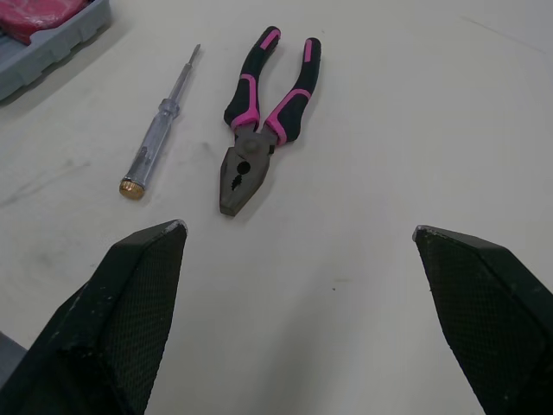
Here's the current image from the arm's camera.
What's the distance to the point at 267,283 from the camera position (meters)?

0.177 m

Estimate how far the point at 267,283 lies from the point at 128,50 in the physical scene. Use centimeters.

19.4 cm

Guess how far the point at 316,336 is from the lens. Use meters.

0.168 m

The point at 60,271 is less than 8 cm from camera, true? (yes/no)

no

